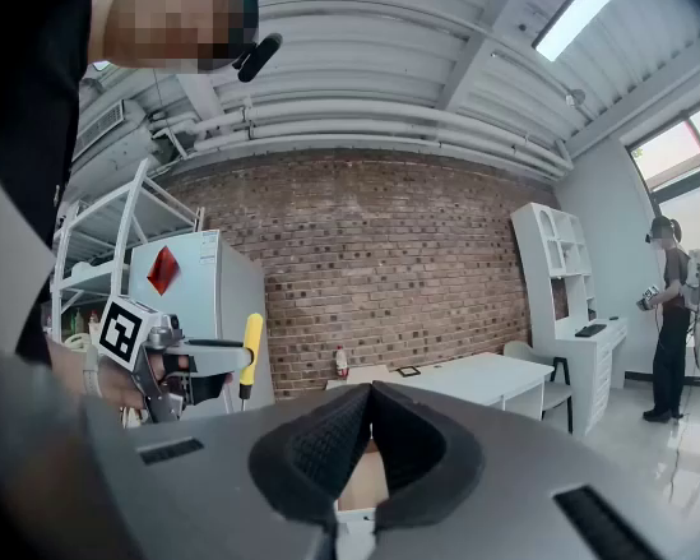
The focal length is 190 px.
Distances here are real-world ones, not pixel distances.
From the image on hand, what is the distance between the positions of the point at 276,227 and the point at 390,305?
98.2 centimetres

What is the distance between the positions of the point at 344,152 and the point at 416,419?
1826 mm

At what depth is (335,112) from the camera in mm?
1172

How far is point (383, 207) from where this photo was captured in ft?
4.597

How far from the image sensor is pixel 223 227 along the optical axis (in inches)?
52.04

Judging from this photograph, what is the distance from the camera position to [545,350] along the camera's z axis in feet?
3.416

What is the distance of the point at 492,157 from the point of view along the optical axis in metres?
1.423

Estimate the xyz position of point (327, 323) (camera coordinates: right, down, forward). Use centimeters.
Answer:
(-15.3, 28.3, 123.6)

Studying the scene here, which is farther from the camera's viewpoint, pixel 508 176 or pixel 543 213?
pixel 508 176

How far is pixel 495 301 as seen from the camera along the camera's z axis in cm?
131.4

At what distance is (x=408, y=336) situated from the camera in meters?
1.243

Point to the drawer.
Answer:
(362,471)

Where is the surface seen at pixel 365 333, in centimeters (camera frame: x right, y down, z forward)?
(9.8, 35.5, 123.4)

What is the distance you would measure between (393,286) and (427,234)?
506 mm

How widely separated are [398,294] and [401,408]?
4.137 ft

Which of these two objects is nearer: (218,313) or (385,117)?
(218,313)

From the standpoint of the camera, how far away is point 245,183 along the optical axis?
4.582 feet

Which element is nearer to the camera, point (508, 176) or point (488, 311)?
point (488, 311)
